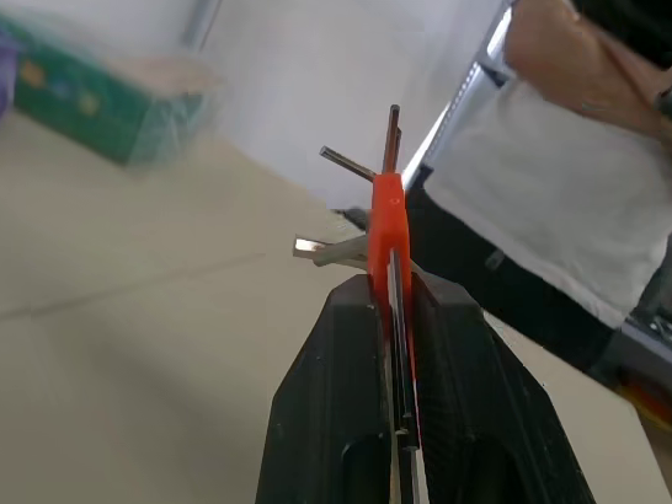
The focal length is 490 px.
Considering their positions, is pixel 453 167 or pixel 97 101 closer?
pixel 97 101

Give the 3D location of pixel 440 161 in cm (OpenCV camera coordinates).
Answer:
(16.9, -14.8, 79.8)

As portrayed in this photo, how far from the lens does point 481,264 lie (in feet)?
2.554

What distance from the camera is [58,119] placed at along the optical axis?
1.382ft

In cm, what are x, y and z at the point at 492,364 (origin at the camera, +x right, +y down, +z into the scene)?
(2.2, 1.6, 6.8)

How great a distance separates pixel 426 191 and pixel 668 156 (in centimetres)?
36.1

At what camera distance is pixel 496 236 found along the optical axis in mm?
766

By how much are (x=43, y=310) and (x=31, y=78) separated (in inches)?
11.14

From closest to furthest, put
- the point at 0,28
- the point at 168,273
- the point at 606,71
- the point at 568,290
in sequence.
1. the point at 168,273
2. the point at 0,28
3. the point at 606,71
4. the point at 568,290

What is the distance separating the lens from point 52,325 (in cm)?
22.2

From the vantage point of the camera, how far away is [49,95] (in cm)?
41.6

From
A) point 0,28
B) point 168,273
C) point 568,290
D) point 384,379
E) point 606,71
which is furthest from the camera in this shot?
point 568,290

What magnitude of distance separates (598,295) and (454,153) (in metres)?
0.317

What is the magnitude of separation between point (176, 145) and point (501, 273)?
524 mm

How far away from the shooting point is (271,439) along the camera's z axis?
2.48 inches

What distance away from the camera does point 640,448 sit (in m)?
0.503

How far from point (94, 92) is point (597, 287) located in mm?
718

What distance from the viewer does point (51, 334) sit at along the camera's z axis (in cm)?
21.6

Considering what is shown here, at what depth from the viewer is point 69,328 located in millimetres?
226

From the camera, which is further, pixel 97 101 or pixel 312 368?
pixel 97 101

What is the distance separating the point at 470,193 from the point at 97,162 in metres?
0.554

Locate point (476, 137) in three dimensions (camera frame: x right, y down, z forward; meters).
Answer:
(0.225, -0.185, 0.779)

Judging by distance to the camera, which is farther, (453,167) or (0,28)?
(453,167)
